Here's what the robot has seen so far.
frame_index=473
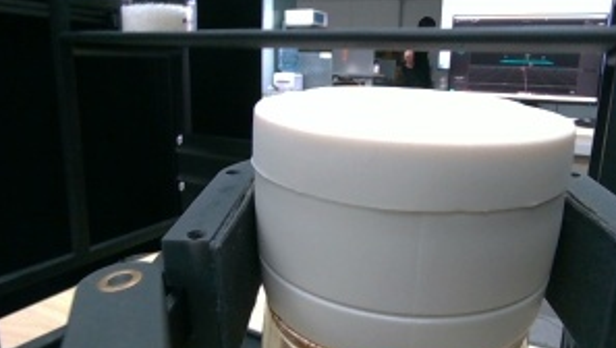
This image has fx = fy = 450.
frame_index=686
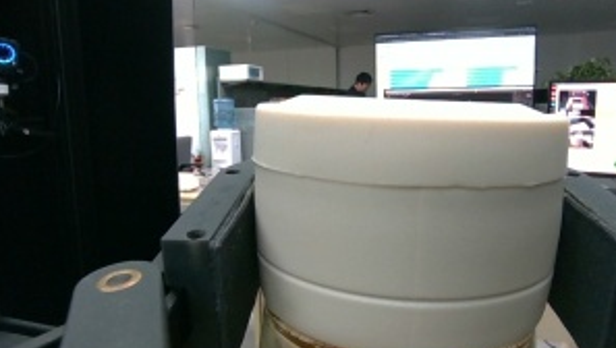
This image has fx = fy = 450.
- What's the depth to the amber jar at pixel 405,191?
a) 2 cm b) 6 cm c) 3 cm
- b
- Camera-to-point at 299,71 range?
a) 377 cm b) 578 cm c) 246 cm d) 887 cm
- b
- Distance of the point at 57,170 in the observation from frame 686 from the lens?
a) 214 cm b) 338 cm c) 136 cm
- c
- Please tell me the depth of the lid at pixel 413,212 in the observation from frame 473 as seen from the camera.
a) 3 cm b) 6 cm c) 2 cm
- b
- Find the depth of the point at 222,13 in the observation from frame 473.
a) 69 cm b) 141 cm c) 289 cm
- b
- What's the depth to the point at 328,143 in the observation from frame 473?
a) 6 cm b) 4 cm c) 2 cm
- a
